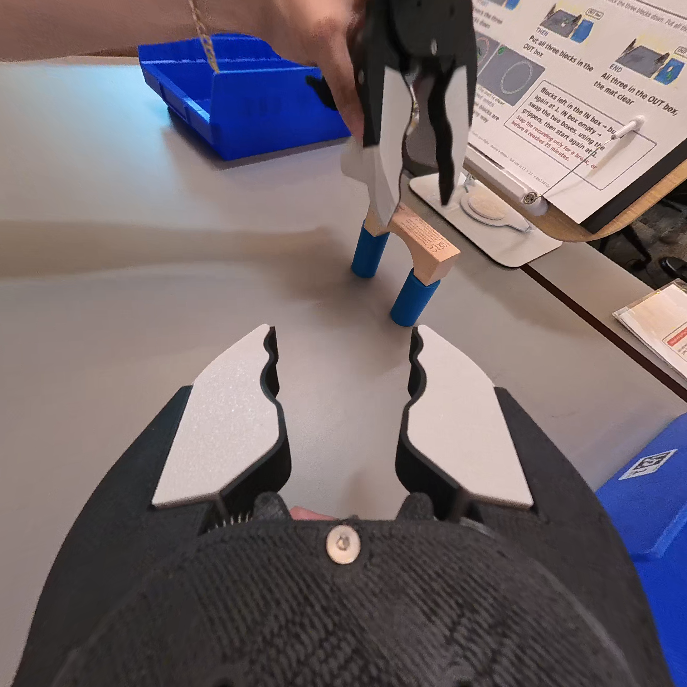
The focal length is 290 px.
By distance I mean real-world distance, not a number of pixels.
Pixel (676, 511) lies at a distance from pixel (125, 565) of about 22.7 cm.
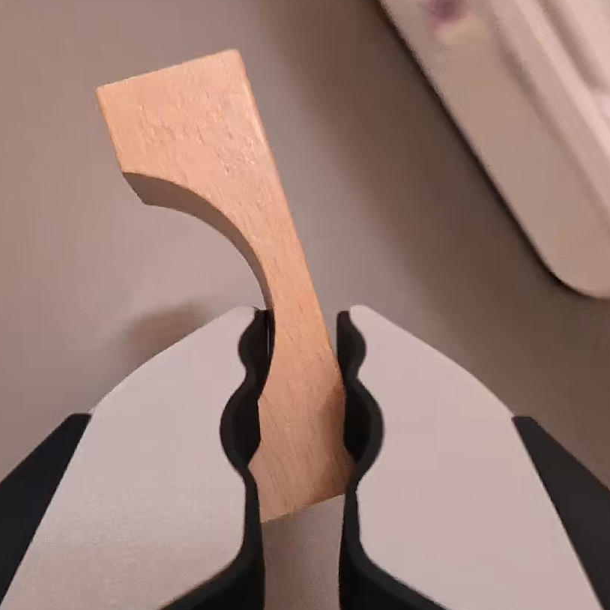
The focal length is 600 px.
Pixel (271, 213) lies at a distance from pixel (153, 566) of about 7.2 cm.
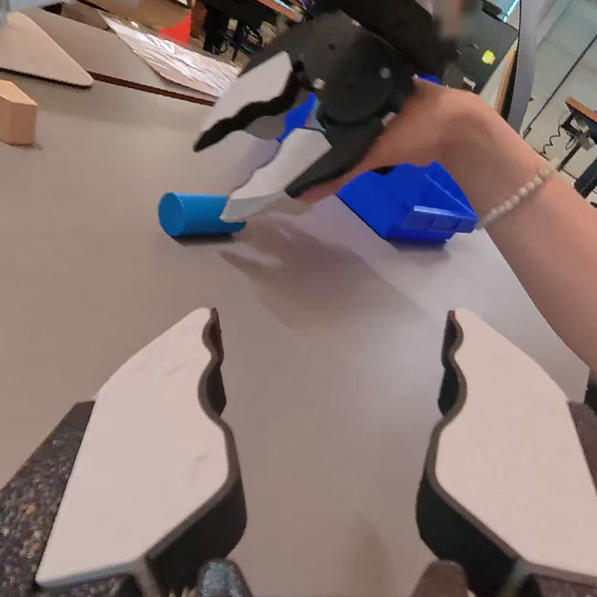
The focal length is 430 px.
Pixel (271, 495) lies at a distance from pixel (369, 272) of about 28.0 cm.
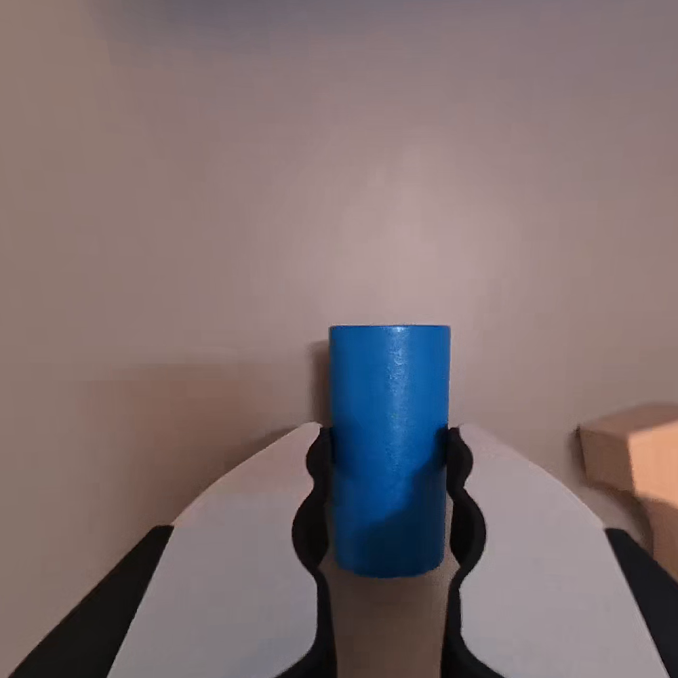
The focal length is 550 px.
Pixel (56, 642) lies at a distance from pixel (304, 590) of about 3.3 cm.
